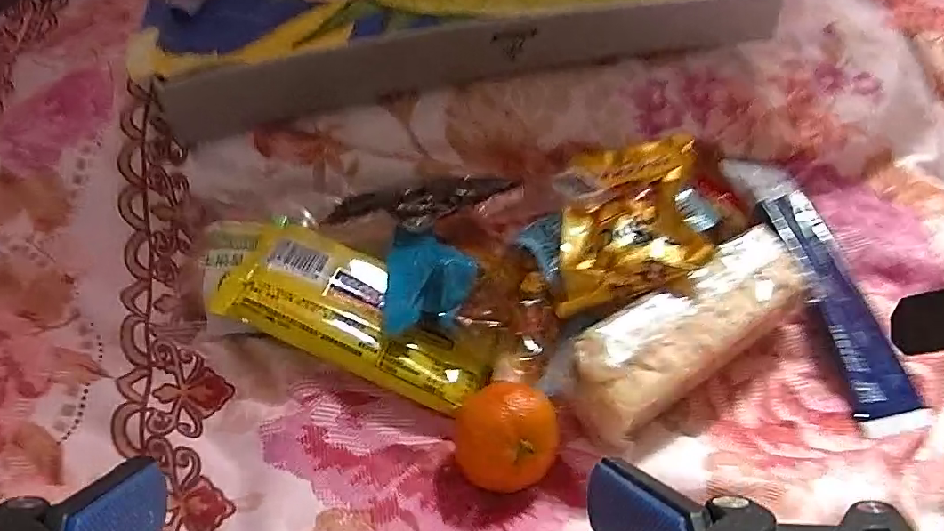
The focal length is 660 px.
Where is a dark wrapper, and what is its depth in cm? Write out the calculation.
Position in the image: (427, 203)
Edge pixels: (319, 224), (519, 184)
Apparent span = √((519 − 319)² + (224 − 184)²) = 204 px
Actual span ≈ 9.3 cm
Distance = focal length × actual span / apparent span = 660 × 9.3 / 204 = 30.1 cm
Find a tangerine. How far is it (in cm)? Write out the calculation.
Position in the image: (504, 436)
Edge pixels: (508, 382), (508, 493)
Apparent span = 493 − 382 = 111 px
Actual span ≈ 3.8 cm
Distance = focal length × actual span / apparent span = 660 × 3.8 / 111 = 22.6 cm
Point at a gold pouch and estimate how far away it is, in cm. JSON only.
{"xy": [641, 229], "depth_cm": 25.1}
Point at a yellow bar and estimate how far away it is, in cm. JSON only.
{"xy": [338, 323], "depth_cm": 24.8}
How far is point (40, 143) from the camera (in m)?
0.314
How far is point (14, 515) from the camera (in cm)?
8.4
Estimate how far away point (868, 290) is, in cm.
27.2
